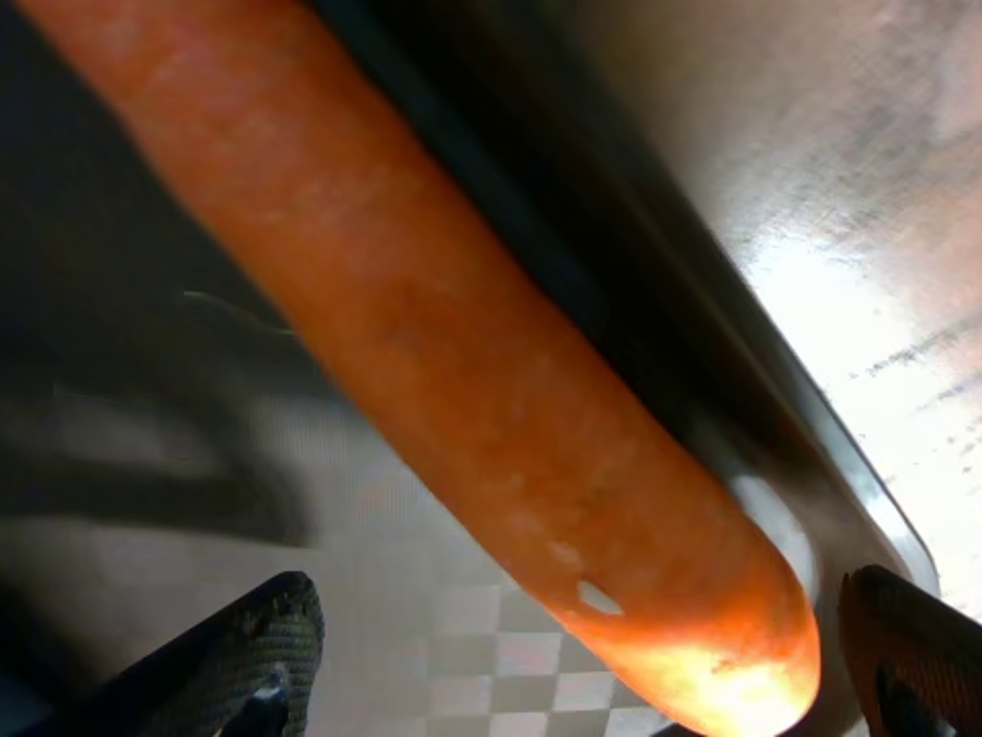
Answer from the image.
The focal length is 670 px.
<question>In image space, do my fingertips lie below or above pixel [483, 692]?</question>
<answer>above</answer>
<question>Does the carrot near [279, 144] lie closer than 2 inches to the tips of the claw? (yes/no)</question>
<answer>no</answer>
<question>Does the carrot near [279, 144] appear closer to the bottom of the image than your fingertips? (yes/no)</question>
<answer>no</answer>
